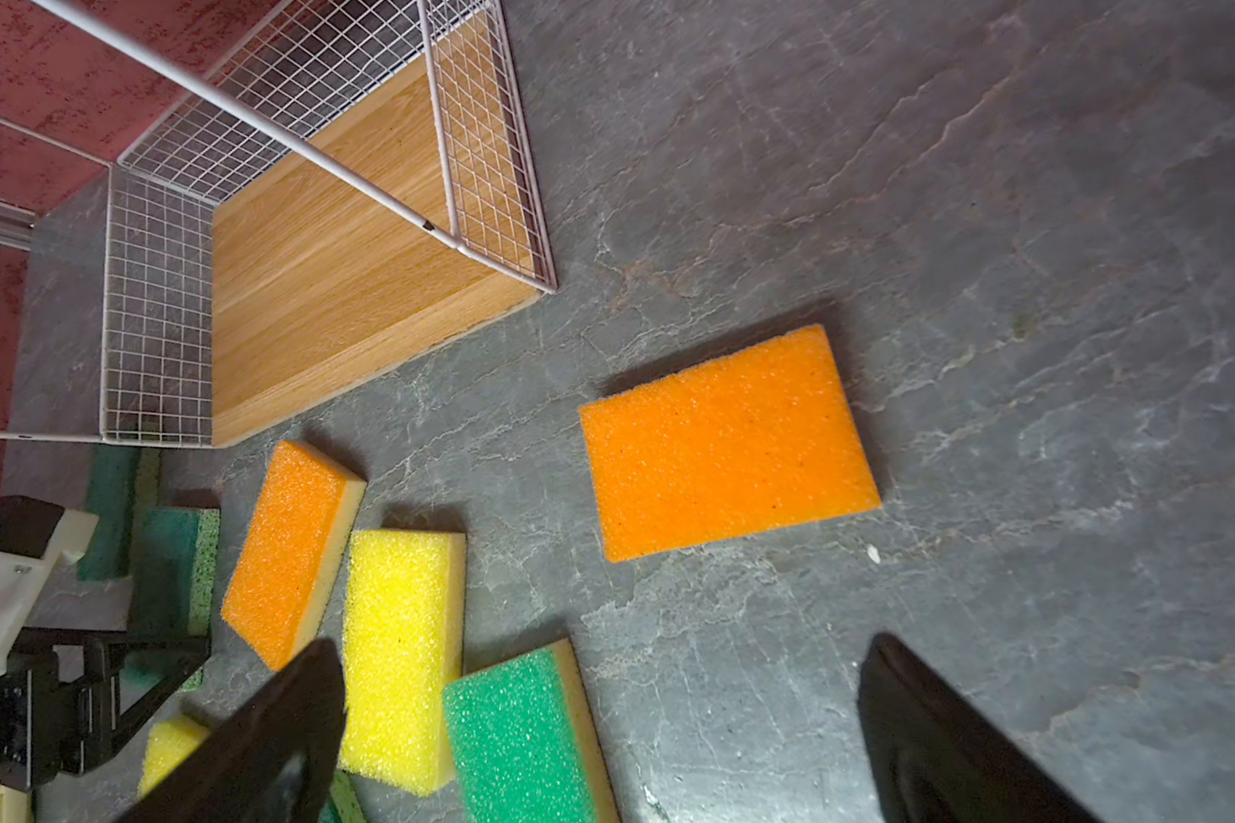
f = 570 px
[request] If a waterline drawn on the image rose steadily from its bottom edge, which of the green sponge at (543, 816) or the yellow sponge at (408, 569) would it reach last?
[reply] the yellow sponge
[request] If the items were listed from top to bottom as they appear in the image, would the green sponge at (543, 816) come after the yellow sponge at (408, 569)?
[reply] yes
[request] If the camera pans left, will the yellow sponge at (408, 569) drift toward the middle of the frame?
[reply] yes
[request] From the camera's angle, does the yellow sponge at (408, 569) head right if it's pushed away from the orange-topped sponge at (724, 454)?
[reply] no
